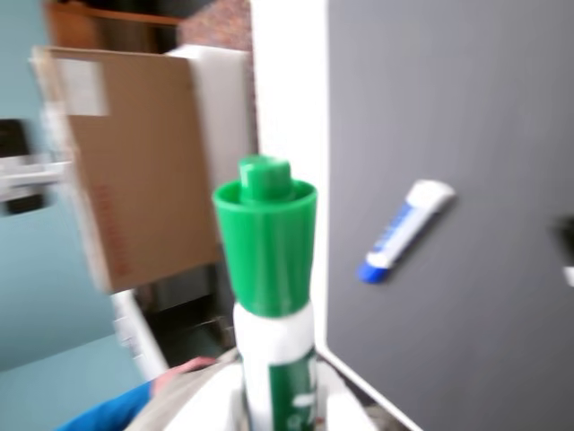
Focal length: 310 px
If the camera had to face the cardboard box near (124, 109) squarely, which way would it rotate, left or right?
left
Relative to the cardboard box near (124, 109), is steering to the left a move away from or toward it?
toward
